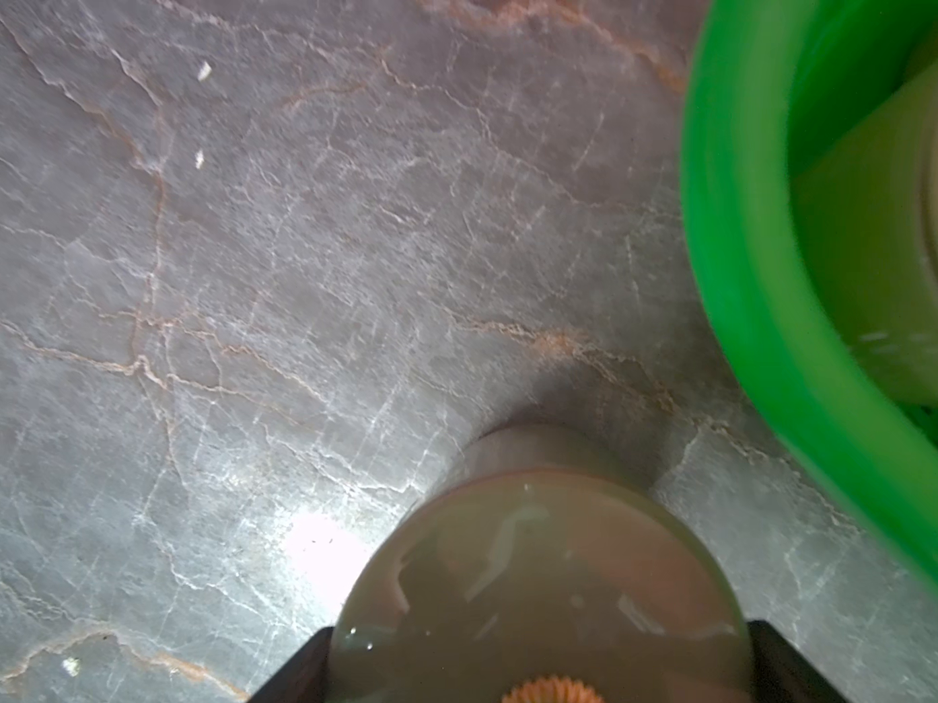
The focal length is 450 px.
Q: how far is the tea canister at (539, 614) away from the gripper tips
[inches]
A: Around 1.0 inches.
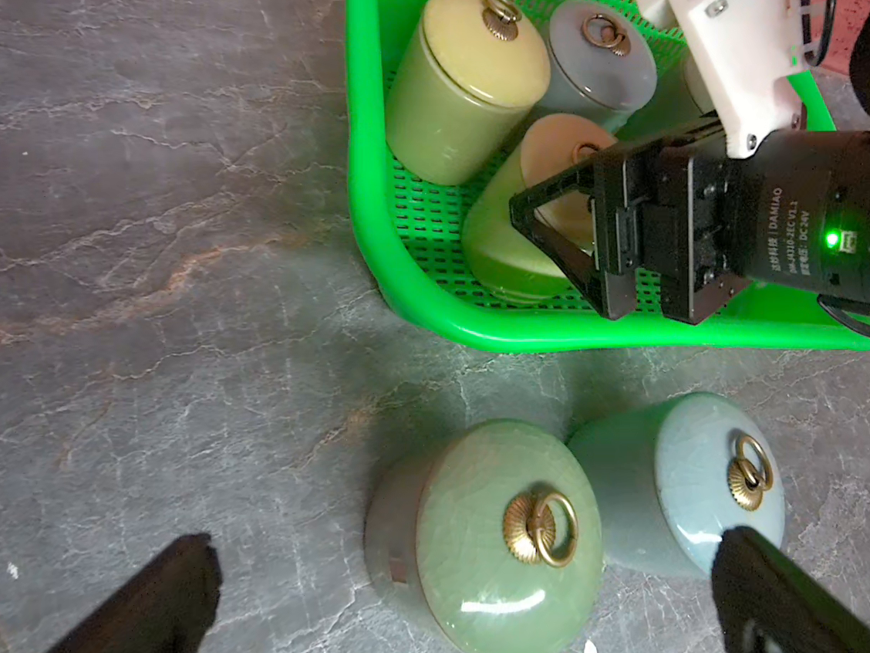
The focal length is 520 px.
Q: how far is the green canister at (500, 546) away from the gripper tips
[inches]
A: Around 4.0 inches.
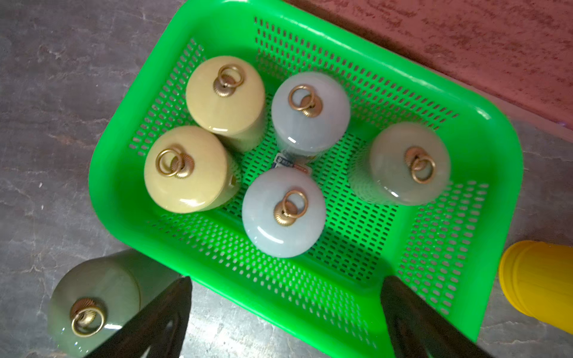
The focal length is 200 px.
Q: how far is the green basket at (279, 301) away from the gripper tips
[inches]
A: Around 3.9 inches.
